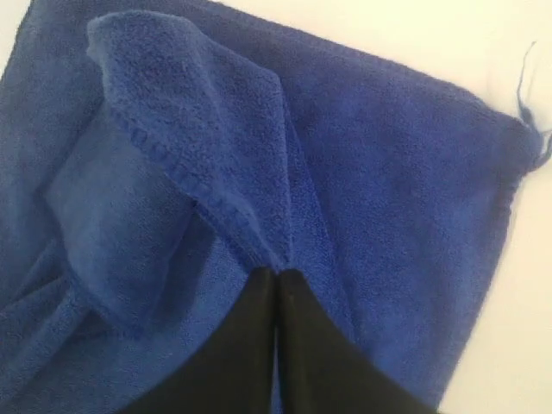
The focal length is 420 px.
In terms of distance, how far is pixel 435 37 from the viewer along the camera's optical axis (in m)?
0.206

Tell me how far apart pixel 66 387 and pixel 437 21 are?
0.256 m

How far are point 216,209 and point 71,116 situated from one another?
0.149 m

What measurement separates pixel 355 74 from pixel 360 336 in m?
0.126

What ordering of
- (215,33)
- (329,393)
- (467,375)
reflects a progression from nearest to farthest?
1. (329,393)
2. (467,375)
3. (215,33)

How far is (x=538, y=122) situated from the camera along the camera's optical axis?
0.632 feet

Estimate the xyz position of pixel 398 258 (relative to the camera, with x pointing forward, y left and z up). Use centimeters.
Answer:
(19.9, -5.8, -3.2)

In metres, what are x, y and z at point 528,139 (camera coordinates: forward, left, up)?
(0.193, -0.114, 0.022)

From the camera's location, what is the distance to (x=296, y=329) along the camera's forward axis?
84 millimetres

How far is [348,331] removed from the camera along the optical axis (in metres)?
0.194

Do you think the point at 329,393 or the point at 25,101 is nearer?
the point at 329,393

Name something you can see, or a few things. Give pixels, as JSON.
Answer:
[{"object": "loose thread", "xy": [522, 103]}]

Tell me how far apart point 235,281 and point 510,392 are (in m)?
0.130

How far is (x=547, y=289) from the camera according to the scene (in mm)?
186

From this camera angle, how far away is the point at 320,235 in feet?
0.662

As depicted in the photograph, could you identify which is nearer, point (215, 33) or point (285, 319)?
point (285, 319)

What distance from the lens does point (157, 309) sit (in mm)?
210

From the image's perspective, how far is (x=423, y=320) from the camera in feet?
0.635
